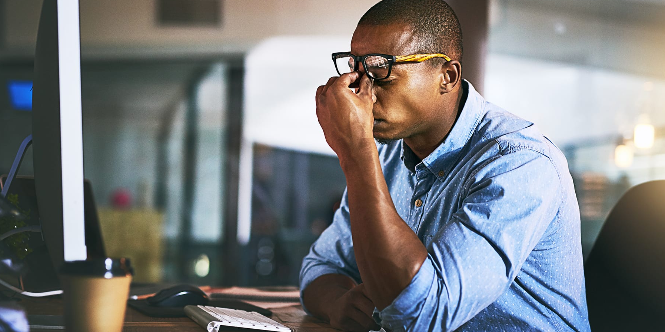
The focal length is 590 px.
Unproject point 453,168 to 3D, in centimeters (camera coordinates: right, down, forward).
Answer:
(26, 1, 129)

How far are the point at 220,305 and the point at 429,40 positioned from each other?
0.74 meters

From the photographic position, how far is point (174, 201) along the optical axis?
4.79 metres

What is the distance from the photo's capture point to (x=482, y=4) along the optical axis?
2.43 metres

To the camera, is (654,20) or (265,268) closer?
(654,20)

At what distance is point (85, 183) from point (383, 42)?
860mm

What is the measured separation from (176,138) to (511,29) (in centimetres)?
267

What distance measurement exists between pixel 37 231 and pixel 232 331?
411mm

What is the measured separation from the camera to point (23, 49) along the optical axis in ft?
15.8

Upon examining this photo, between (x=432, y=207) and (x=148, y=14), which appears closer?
(x=432, y=207)

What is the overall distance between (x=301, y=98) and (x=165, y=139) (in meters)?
1.15

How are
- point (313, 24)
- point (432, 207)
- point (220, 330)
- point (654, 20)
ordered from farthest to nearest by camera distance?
point (313, 24) > point (654, 20) > point (432, 207) > point (220, 330)

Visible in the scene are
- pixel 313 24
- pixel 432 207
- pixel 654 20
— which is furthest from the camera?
pixel 313 24

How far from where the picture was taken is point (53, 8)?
0.83m

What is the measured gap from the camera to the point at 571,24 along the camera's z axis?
3.75 meters

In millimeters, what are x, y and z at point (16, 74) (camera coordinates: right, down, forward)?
(-2603, -754, 4900)

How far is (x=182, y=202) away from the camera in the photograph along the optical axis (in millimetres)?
4789

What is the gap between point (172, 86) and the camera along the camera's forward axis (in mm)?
4769

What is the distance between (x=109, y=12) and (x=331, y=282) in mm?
3971

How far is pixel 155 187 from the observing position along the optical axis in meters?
4.79

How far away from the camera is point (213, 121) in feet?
15.6

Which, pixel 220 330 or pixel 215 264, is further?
pixel 215 264

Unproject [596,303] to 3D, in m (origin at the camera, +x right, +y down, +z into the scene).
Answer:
(0.63, 0.33, 1.42)
